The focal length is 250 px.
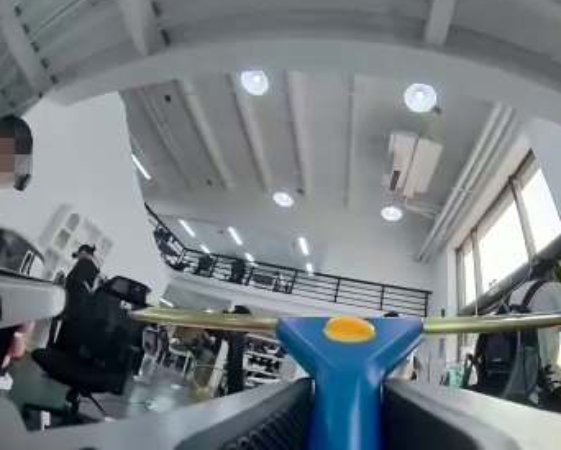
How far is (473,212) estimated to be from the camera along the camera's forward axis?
13.984 feet

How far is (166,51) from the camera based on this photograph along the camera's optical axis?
1649mm

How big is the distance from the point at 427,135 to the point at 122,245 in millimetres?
6232

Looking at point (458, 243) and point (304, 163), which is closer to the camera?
point (458, 243)

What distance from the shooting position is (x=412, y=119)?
185.73 inches

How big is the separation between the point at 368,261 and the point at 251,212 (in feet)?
12.851

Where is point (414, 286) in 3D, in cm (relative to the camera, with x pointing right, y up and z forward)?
(360.5, -165.8, 596.7)

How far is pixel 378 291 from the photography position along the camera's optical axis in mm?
6143

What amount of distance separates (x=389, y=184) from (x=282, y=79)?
3.367 metres

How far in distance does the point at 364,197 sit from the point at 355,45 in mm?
6130

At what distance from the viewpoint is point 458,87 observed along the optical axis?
44.68 inches

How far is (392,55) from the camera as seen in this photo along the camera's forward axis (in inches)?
46.41

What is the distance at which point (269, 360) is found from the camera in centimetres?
626.9

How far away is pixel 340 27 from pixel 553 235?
3.605 meters

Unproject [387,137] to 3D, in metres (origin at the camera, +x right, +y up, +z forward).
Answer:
(2.403, 2.120, 5.342)

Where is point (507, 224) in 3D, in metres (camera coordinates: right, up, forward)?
(4.026, 0.137, 3.311)

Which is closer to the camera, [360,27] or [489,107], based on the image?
[360,27]

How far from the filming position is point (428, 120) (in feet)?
14.192

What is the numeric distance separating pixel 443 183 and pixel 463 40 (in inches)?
193.33

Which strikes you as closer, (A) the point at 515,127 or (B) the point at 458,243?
(A) the point at 515,127

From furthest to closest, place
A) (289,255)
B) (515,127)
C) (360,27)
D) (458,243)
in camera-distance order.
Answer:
(289,255), (458,243), (515,127), (360,27)

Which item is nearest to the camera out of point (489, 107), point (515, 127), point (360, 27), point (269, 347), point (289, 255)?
point (360, 27)

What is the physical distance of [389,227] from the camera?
7007mm
